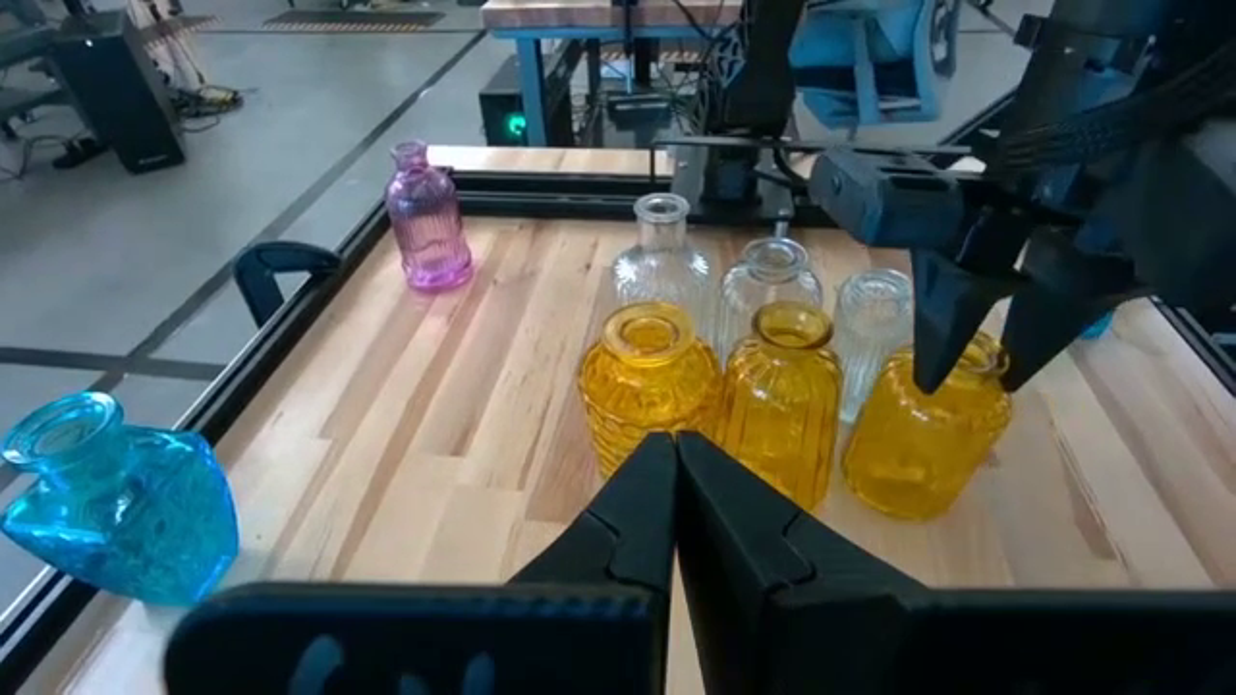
1. Which way could the teal blue vase located at [122, 518] slide in the image and risk hitting the pink vase located at [421, 199], left or right? Return JSON.
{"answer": "right"}
2. If the teal blue vase located at [122, 518] were nudged slightly leftward in the image, would it get farther sideways from the pink vase located at [421, 199]? Return JSON.
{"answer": "yes"}
3. Does the yellow vase located at [649, 373] miss out on being the less distant of it and the pink vase located at [421, 199] from the lens? Return JSON.
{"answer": "no"}
4. If this photo were rotated 180 degrees, which would then sit nearer the top edge, the yellow vase located at [649, 373] or the pink vase located at [421, 199]? Return JSON.
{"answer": "the yellow vase"}
5. Would the yellow vase located at [649, 373] need a longer hook than the pink vase located at [421, 199] to pull it in to the camera? Return JSON.
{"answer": "no"}
